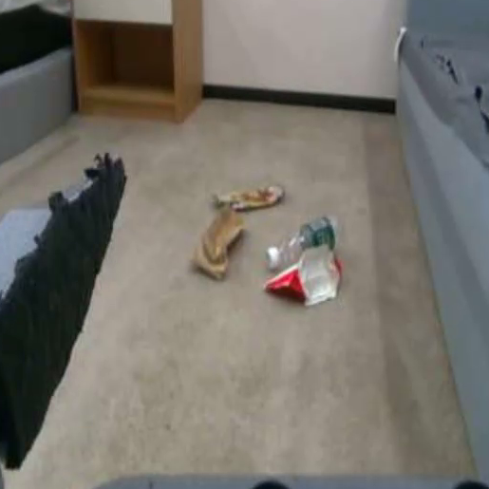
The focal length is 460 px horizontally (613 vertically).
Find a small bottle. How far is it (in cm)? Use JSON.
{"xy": [318, 234], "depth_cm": 98.7}
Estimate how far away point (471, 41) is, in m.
1.257
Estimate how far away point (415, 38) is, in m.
1.295
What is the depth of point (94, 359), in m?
0.751
